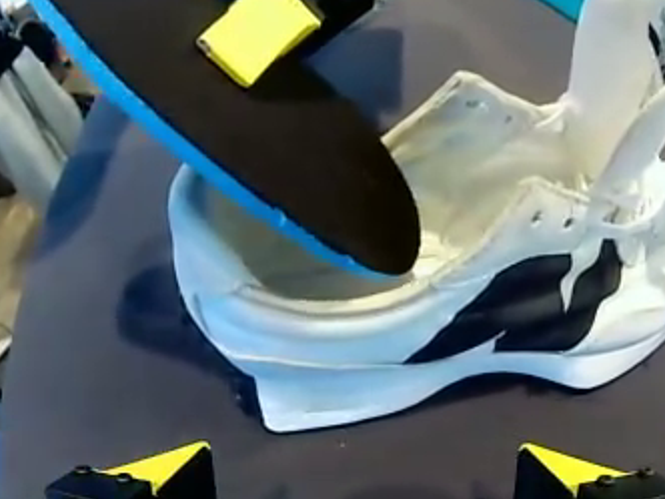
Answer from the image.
Input: Along the viewing direction, how far away is point <525, 5>? (in cm) Answer in JSON.
Output: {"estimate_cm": 48.4}
Input: Can you tell how far point <337, 25> is from the camera? (in cm) Answer in JSON.
Output: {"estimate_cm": 19.0}
Input: What's the range from the camera to point <275, 455>? (in cm) Answer in JSON.
Output: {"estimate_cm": 18.4}
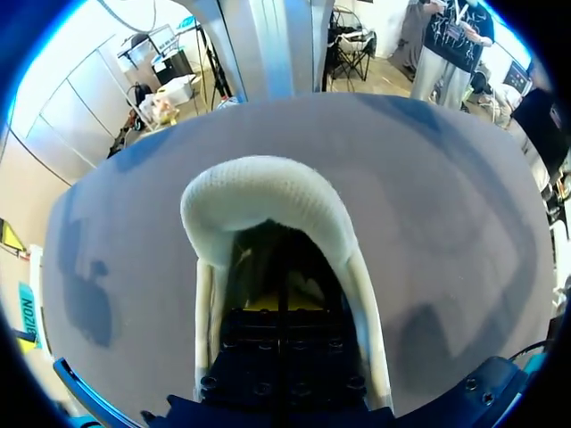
Input: Along the viewing direction, how far away is point <184, 158>? (in cm) Answer in JSON.
Output: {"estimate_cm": 20.6}
Input: Can you tell how far point <426, 116> is from the camera? (in cm) Answer in JSON.
Output: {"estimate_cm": 20.4}
Input: What's the range from the camera to point <381, 78>? (in cm) Answer in JSON.
Output: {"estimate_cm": 148.7}
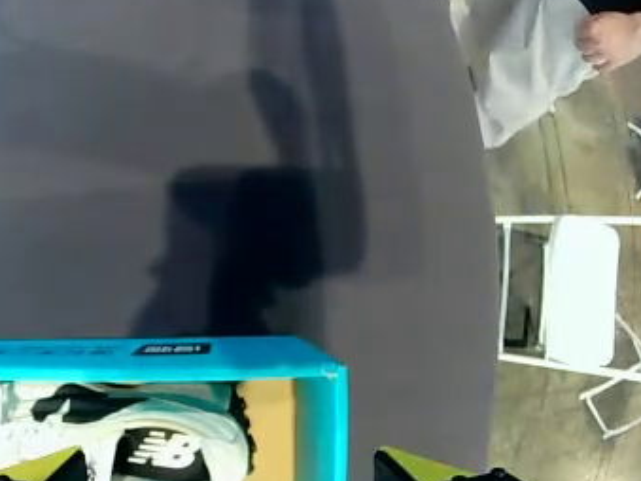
Input: Along the viewing direction, how far away is point <42, 131>? (in cm) Answer in JSON.
Output: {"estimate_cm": 33.0}
Input: Can you tell how far point <394, 243> is from the camera? (in cm) Answer in JSON.
Output: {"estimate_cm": 40.1}
Input: What's the range from the camera to point <51, 88>? (in cm) Answer in JSON.
Output: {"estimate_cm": 33.7}
